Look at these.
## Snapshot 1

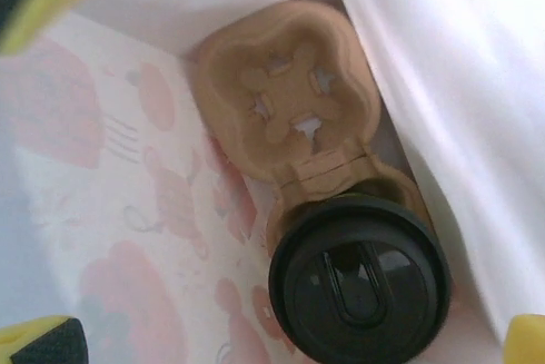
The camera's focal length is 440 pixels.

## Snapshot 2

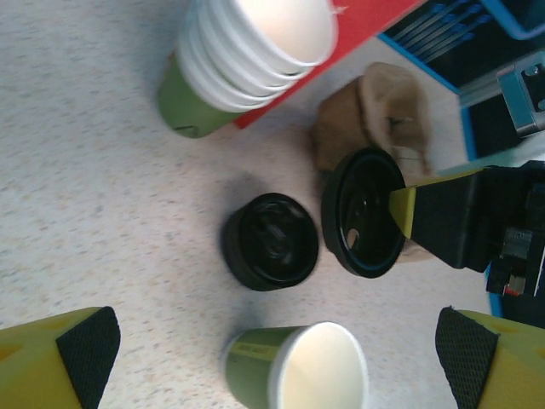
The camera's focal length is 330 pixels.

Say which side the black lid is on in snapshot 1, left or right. Right.
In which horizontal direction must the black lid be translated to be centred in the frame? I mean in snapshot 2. Left.
